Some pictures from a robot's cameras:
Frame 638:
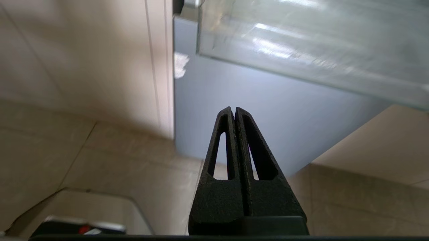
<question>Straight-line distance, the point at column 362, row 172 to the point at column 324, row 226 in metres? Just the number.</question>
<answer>0.408</answer>
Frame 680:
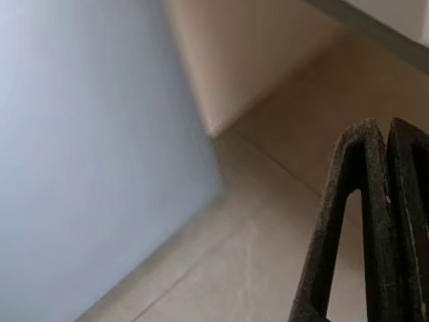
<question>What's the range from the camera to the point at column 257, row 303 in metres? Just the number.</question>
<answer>1.251</answer>
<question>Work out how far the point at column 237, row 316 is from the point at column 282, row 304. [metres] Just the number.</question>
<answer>0.101</answer>
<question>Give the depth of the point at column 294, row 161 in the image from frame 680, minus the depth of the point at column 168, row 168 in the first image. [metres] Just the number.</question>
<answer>0.326</answer>
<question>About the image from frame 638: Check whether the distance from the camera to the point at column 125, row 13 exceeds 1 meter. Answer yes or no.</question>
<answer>No.</answer>
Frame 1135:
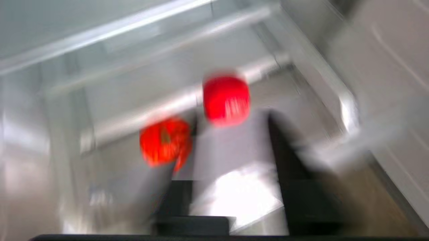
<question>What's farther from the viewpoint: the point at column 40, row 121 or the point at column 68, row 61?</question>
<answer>point at column 68, row 61</answer>
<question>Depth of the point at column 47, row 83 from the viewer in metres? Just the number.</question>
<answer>0.395</answer>
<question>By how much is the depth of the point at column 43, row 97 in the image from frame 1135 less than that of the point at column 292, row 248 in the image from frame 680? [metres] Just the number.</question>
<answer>0.908</answer>
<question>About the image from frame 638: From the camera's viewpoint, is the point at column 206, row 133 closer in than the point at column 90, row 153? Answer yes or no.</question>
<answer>Yes.</answer>
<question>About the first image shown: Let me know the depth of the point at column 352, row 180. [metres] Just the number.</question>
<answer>1.189</answer>
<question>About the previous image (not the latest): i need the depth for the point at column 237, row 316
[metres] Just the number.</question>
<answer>1.243</answer>
